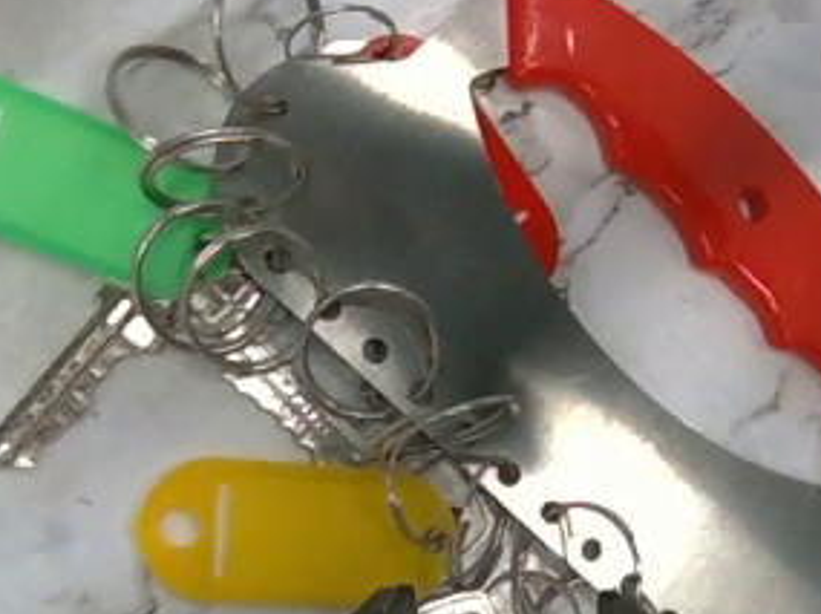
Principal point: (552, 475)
Could you estimate the x, y, z coordinates of the red grip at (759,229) relative to the camera? I'd like them in centimetres, and the axes are x right, y down, z forward. (3.8, -4.6, 20.9)
position of the yellow-headed key wrt camera, x right, y down, z forward, units centimetres? (-4.9, 0.9, 17.2)
